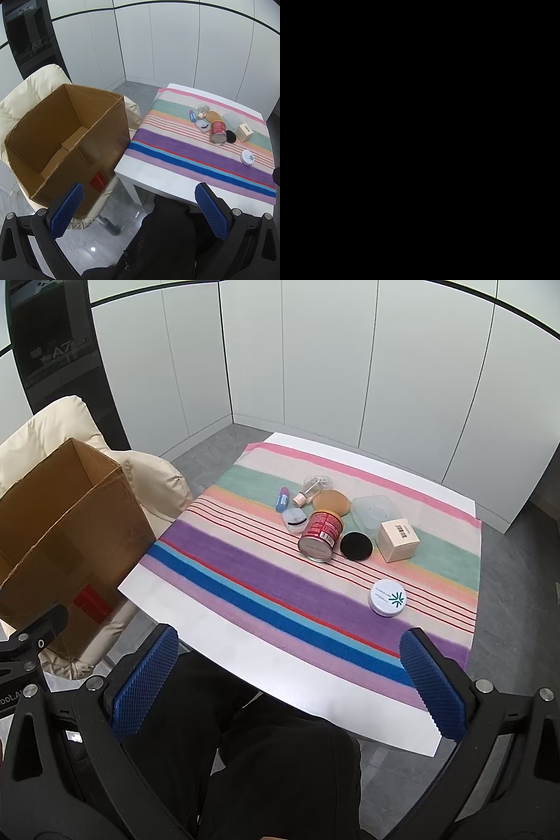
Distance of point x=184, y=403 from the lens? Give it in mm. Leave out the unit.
1232
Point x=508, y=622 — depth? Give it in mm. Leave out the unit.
747
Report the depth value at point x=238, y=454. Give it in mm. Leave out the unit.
1381
